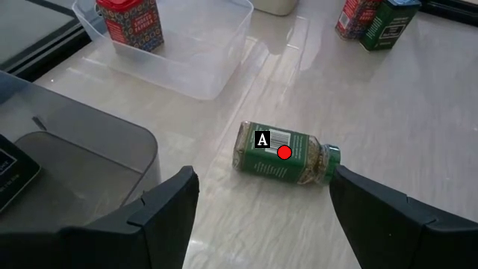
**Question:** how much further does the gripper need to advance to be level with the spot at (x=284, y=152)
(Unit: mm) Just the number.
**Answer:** 126

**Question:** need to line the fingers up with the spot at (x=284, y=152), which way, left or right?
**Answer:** right

